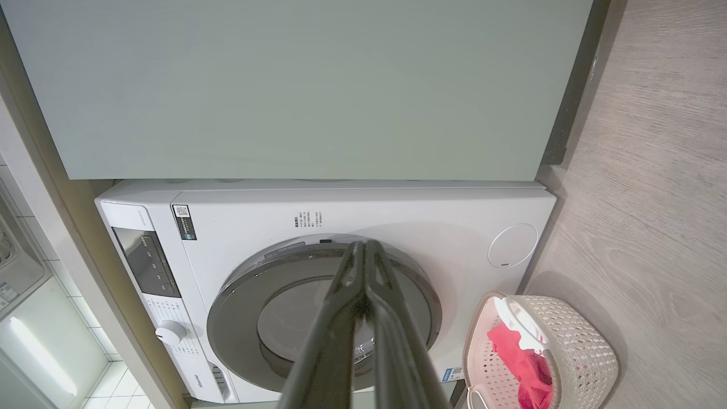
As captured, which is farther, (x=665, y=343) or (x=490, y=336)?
(x=490, y=336)

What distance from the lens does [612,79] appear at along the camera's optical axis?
0.48 m

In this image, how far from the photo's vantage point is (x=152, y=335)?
2.139 feet

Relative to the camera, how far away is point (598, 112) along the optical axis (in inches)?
19.97

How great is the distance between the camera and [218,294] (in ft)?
1.69

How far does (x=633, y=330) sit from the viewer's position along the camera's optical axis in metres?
0.45

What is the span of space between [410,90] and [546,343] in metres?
0.47

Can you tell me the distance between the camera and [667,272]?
0.40 m

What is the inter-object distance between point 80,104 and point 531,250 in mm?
863

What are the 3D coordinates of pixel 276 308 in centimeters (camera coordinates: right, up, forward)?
(-18.9, -17.1, 59.4)

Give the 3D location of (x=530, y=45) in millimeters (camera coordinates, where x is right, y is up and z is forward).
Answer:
(263, 290, 431)

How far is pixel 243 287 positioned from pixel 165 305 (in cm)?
22.0

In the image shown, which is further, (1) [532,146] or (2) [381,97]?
(1) [532,146]

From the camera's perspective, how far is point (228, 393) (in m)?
0.77

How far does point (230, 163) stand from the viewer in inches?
17.92

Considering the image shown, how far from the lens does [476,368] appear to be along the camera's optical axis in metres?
0.71

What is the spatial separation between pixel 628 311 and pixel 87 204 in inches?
38.16

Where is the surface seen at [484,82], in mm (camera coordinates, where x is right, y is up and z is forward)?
(194, 237, 448)

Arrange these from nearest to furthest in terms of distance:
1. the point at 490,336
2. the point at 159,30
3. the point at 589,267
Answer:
the point at 159,30 → the point at 589,267 → the point at 490,336

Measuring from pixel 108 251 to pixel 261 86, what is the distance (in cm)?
45.7

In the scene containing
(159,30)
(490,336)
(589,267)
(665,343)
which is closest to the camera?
(159,30)

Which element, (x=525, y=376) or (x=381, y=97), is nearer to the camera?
(x=381, y=97)

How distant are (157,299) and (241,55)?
508 mm
